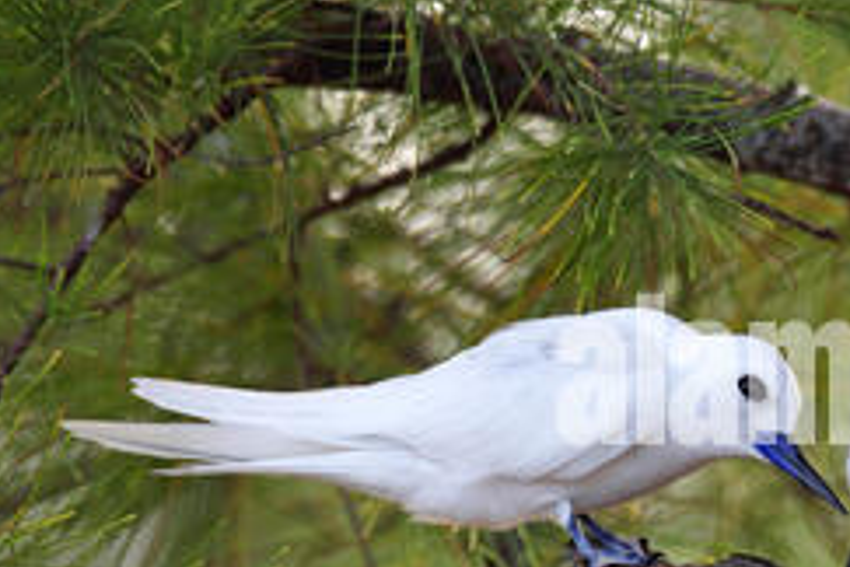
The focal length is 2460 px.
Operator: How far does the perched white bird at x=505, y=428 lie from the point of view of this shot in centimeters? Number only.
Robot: 85.4
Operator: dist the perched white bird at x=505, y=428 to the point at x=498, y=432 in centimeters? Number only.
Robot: 0.3
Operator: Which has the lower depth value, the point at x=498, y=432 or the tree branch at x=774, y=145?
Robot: point at x=498, y=432
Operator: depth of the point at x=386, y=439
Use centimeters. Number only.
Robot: 85.8
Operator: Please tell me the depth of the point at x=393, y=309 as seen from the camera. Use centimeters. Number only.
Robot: 120.8
